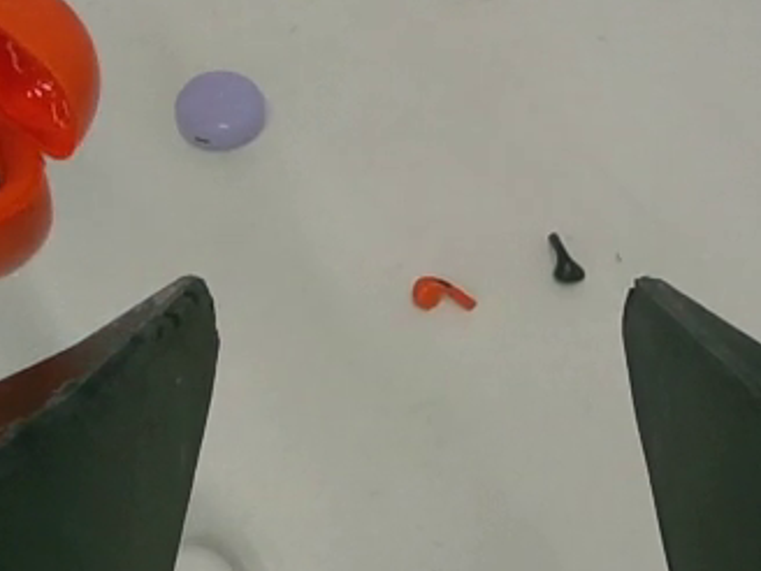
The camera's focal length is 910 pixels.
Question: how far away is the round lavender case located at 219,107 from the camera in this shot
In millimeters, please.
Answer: 503 millimetres

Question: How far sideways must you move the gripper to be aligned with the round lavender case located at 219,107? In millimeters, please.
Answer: 117 millimetres to the left

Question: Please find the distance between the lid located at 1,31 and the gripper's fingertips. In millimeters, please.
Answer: 79 millimetres

